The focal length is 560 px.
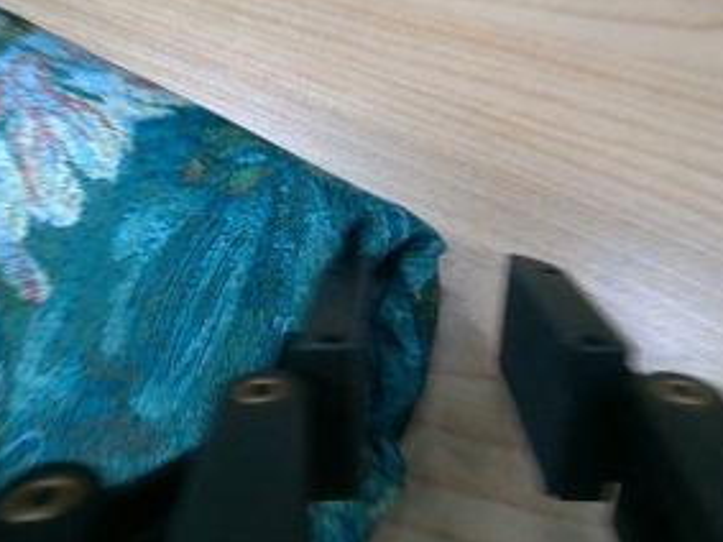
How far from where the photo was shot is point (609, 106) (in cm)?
13.6

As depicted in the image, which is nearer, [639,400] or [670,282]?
[639,400]

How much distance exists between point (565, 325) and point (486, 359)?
0.042 meters

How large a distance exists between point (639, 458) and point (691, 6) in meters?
0.136

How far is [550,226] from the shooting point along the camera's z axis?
0.125 meters

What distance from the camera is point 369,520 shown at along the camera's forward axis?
0.328ft

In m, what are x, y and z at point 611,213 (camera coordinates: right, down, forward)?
(0.058, -0.013, 0.126)

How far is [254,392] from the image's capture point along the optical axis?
0.071 m

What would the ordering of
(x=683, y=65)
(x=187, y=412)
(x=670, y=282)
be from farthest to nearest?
(x=683, y=65) → (x=670, y=282) → (x=187, y=412)

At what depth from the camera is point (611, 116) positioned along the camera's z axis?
13.5 cm

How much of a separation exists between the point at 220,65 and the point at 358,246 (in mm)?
81

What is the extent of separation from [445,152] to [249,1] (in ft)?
0.244

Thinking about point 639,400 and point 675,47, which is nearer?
point 639,400

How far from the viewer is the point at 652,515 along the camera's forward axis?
0.062 metres

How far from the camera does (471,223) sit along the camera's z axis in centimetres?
12.7

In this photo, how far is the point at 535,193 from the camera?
0.129 m

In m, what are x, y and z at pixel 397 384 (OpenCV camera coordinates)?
(0.006, 0.020, 0.097)

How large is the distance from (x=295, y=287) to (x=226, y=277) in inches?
0.50

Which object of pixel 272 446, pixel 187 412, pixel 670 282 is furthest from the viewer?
pixel 670 282

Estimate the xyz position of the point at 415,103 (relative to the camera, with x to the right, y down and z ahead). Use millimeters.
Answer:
(14, -42, 141)

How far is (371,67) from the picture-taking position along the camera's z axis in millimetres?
146

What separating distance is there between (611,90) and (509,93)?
0.026m

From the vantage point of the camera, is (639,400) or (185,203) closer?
(639,400)
